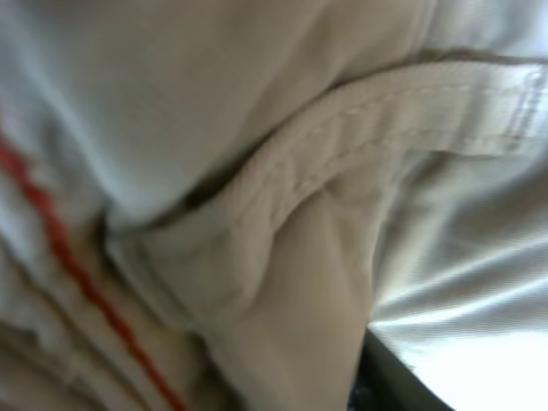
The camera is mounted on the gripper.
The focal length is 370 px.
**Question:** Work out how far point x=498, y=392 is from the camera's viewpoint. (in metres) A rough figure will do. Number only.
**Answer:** 0.14

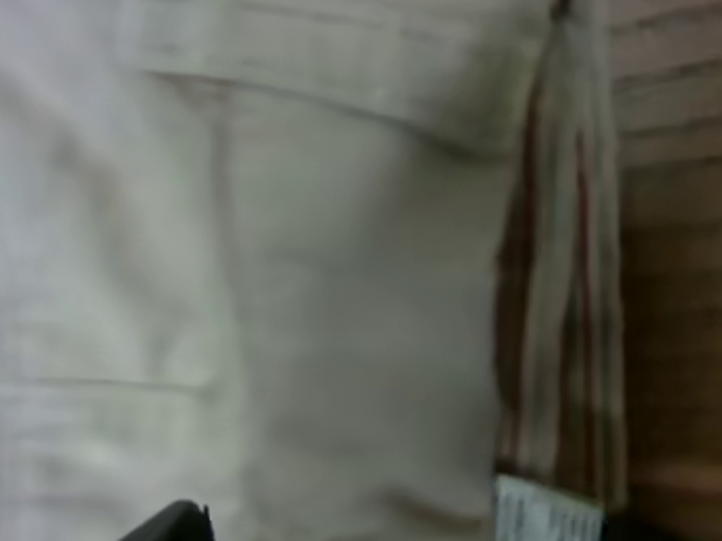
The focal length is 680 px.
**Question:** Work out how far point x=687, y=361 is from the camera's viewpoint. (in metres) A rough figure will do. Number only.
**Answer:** 0.14

